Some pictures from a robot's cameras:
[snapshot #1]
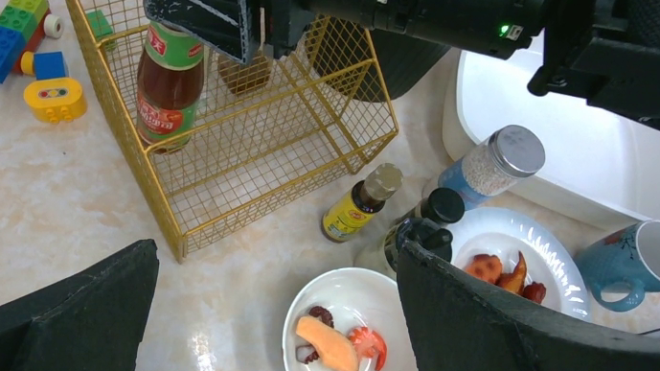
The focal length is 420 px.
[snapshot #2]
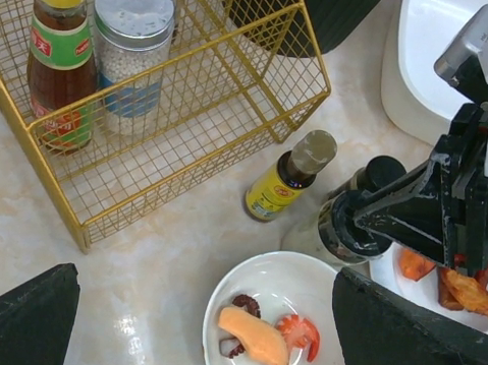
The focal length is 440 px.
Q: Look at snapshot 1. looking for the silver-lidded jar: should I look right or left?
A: right
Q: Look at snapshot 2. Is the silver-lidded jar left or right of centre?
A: left
